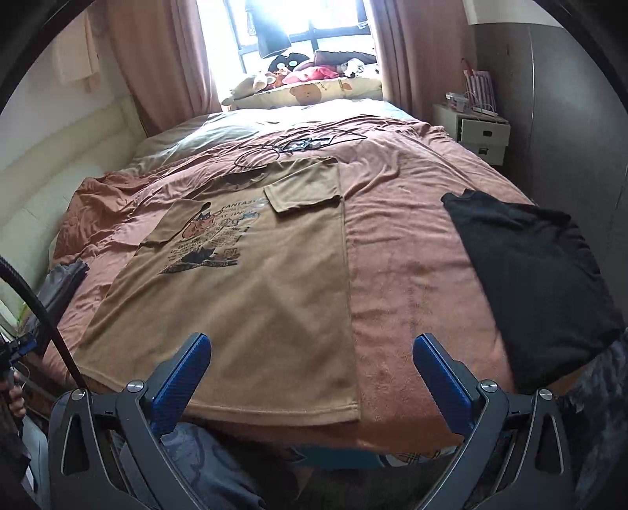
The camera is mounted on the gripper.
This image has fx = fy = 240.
Depth reading at the white nightstand at (x=481, y=133), in cm? Answer: 110.7
Depth reading at the point at (x=413, y=224), in cm? Answer: 38.4
Depth reading at the bear-print pillow at (x=314, y=91), in cm? Answer: 142.0
Depth reading at the big bed at (x=392, y=251), in cm? Answer: 35.1
Depth reading at the rust-brown blanket at (x=412, y=251), in cm? Answer: 34.4
Depth reading at the point at (x=266, y=331), in cm? Answer: 28.3
Report the point-to-point distance between the rust-brown blanket at (x=412, y=251) and the bear-print pillow at (x=314, y=91). [cm] Answer: 159.6
